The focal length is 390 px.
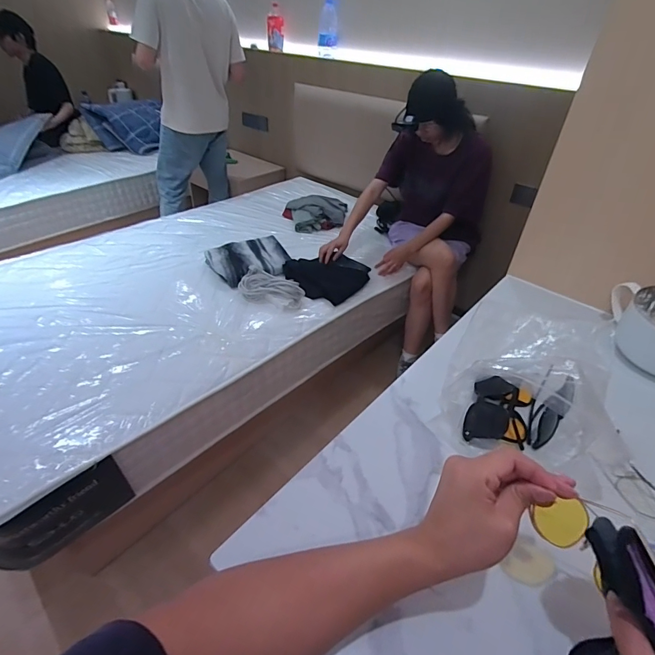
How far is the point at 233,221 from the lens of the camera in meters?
2.006

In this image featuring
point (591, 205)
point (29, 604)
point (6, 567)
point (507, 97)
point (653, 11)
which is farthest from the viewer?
point (507, 97)

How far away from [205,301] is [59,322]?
46.7cm

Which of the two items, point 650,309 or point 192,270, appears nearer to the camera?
point 650,309

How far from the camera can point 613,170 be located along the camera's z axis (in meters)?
0.696

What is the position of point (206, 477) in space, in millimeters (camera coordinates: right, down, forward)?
(-437, 542, 1406)

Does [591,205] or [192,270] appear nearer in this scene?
[591,205]

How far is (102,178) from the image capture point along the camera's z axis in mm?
2442

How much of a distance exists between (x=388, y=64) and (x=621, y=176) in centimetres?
200.8

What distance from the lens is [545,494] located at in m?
0.332

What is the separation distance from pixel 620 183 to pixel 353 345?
3.811 ft

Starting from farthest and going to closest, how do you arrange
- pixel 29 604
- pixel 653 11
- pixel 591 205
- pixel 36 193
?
pixel 36 193 > pixel 29 604 > pixel 591 205 > pixel 653 11

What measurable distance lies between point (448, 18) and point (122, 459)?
92.56 inches

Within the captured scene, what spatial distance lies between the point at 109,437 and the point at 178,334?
0.404 meters

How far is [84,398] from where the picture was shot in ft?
3.513

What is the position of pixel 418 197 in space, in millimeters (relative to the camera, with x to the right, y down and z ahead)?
(414, -589, 1760)

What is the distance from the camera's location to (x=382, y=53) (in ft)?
7.137

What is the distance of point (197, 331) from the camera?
4.337ft

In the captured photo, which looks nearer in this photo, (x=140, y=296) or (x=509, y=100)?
(x=140, y=296)

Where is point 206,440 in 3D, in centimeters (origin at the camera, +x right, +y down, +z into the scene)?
(-38.7, 36.0, 124.2)

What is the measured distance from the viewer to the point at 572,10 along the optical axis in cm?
177.8

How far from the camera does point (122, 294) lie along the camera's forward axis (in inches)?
59.17

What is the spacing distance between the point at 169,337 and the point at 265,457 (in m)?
0.645
